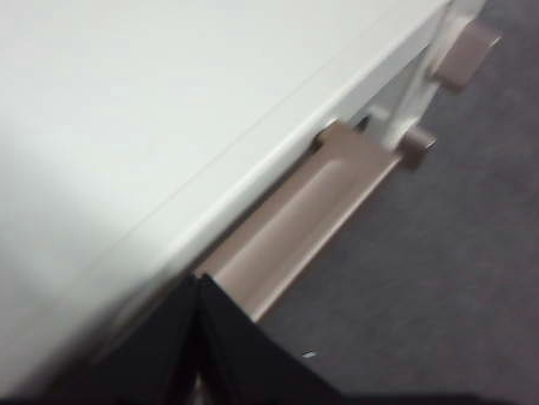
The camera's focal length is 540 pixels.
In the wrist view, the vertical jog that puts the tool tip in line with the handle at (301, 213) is 1 millimeter up.
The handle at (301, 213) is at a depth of 174 millimeters.
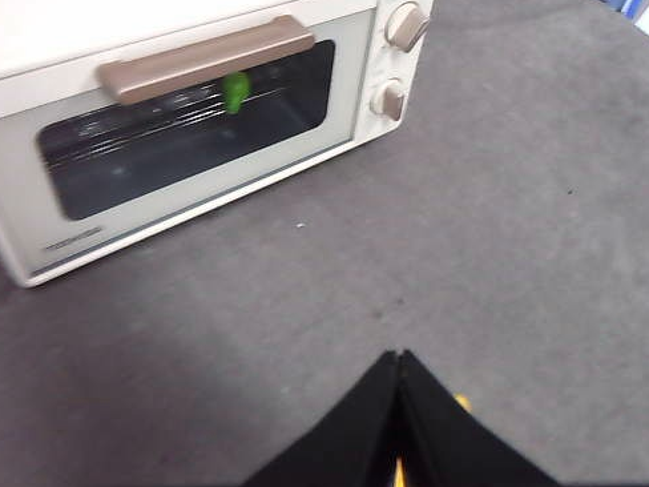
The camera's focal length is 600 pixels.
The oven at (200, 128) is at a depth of 441 millimeters.
